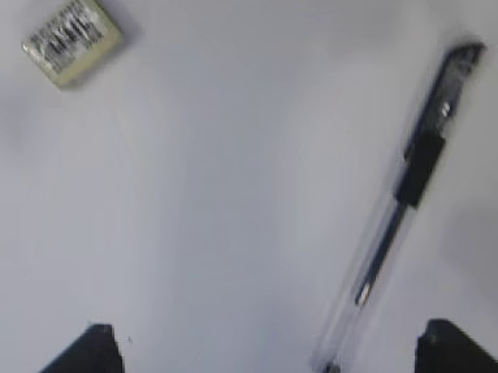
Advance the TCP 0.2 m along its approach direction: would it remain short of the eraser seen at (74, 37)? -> no
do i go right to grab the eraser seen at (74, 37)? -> no
